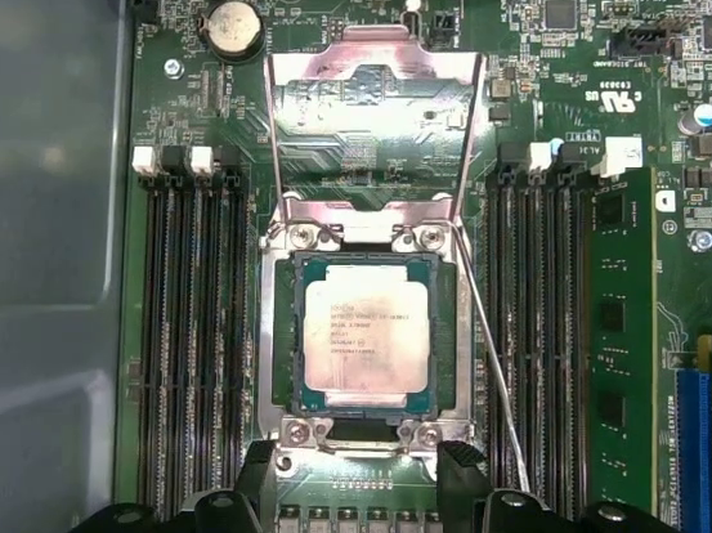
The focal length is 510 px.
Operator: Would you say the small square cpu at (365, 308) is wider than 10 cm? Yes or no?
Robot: No.
